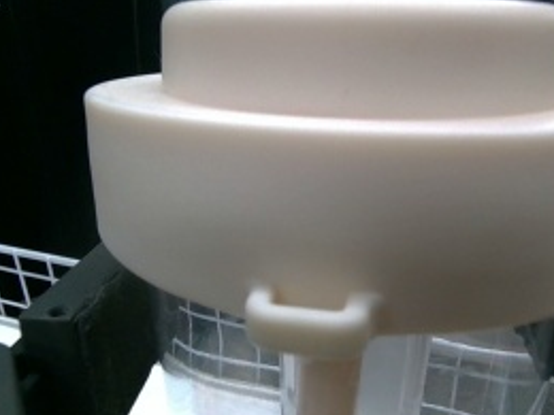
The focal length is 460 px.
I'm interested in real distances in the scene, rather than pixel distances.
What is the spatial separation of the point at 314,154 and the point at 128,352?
0.056 metres

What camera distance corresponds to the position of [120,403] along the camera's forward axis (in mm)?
78

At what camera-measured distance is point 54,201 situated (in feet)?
4.527

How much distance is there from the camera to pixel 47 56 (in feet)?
4.255

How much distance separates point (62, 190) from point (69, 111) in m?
0.231

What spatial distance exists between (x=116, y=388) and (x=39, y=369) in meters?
0.013

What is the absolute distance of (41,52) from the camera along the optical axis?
4.201ft

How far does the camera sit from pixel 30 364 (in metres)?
0.070

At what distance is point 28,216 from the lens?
1.404 m

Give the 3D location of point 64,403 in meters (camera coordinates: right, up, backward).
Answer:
(-0.032, -0.030, -0.071)

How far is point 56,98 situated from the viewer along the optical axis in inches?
52.80

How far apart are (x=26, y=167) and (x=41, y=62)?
0.949ft

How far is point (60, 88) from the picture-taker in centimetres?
133.6

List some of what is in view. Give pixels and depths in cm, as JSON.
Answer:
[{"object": "lid", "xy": [380, 190], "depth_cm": 4.3}]

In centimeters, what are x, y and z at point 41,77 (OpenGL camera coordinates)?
(-63.0, 34.9, -129.3)
